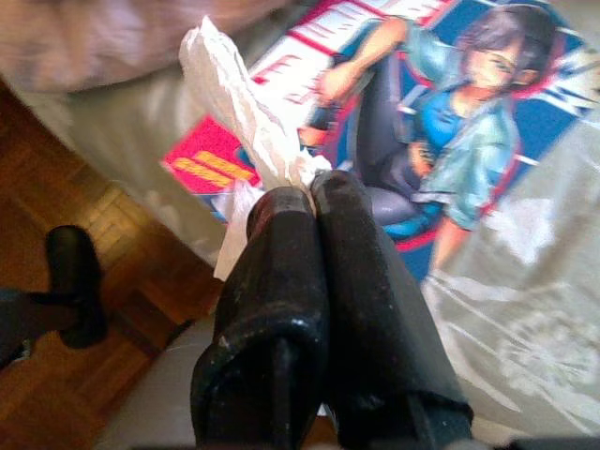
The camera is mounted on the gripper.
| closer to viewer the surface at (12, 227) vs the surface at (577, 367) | surface at (577, 367) |
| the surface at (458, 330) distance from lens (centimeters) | 21.9 |
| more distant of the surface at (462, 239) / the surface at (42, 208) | surface at (42, 208) |
